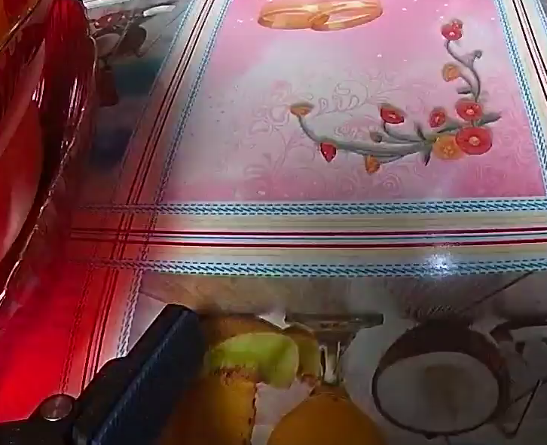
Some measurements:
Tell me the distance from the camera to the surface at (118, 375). About 8.7 cm
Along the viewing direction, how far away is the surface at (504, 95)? About 14.6 cm
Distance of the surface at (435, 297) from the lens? About 11.6 cm
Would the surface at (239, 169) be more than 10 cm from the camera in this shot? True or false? True
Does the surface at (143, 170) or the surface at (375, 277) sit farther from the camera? The surface at (143, 170)
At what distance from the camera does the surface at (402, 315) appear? About 11.6 cm
